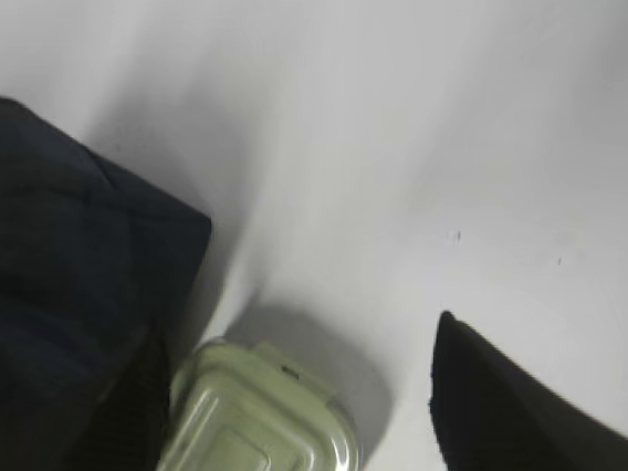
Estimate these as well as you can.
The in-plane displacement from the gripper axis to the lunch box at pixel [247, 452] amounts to 0.02 m left and 0.12 m down.
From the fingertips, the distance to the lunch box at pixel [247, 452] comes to 0.16 m.
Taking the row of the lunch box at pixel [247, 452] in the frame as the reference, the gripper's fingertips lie above it.
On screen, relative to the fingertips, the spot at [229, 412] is lower.
